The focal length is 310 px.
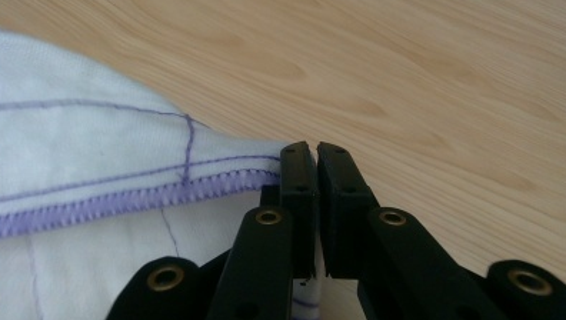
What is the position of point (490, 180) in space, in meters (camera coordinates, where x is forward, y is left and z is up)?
(0.158, -0.106, -0.011)

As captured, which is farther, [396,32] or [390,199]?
[396,32]

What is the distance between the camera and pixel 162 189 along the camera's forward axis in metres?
0.106

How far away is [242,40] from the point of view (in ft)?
0.593

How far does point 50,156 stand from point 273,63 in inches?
4.54

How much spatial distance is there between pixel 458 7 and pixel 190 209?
239mm

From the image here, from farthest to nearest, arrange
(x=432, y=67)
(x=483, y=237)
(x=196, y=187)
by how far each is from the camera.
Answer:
(x=432, y=67) → (x=483, y=237) → (x=196, y=187)

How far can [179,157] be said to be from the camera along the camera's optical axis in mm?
116

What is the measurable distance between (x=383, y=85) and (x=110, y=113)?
0.142 m

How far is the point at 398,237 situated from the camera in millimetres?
65

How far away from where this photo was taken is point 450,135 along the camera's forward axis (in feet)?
0.554

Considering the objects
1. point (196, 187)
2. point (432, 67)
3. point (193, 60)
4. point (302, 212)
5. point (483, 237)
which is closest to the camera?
point (302, 212)

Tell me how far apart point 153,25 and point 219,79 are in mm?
55

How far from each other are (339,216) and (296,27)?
150 mm

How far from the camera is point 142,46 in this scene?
16.8 cm

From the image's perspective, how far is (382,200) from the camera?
145 millimetres

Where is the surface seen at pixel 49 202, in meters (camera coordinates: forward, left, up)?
(0.097, 0.074, -0.013)

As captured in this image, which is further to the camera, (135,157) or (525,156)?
(525,156)

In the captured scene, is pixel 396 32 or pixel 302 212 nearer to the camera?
pixel 302 212

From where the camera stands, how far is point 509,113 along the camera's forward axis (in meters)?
0.183

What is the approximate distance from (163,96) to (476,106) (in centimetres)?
17.6

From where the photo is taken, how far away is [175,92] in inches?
6.19

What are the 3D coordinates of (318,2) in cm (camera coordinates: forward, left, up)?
(20.8, -2.4, 10.7)
